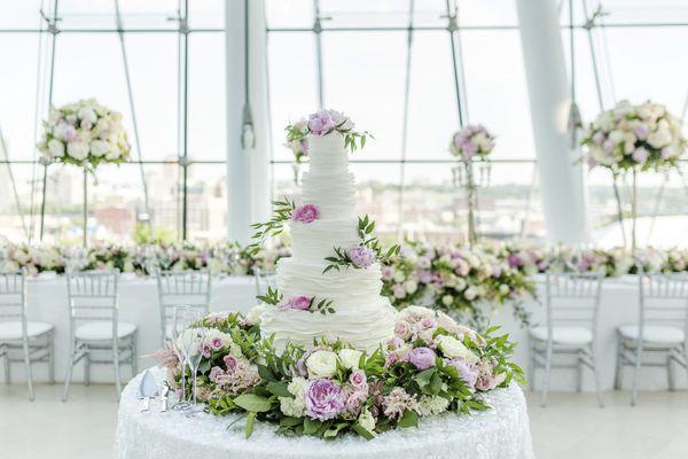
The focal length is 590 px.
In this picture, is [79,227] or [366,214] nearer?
[366,214]

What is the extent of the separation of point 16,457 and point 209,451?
261 cm

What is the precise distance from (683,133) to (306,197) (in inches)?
173

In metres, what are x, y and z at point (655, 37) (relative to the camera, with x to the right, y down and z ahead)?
(4.57, -2.82, 8.62)

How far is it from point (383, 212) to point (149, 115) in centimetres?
397

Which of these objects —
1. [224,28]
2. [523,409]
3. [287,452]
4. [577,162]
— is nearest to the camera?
[287,452]

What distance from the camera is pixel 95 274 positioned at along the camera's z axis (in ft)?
14.5

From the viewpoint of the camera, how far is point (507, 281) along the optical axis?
4.50m

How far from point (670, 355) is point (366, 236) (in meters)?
3.94

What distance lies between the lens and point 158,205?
9188mm

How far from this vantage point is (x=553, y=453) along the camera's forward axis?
11.7ft

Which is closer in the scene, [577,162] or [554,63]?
[577,162]

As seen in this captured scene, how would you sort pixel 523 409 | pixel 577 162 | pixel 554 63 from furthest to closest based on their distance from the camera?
pixel 554 63 > pixel 577 162 > pixel 523 409

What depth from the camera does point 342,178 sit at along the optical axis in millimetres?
2051

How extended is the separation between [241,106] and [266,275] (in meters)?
3.64

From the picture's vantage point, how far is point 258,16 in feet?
26.0

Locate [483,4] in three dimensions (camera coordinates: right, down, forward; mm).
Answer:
(2134, -3452, 9000)

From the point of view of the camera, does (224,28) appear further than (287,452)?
Yes

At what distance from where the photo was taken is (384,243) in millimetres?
2082

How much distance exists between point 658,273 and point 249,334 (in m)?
3.55

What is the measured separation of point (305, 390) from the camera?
1603mm

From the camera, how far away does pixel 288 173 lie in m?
8.97

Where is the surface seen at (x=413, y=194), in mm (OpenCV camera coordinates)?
(1078, -544, 9133)
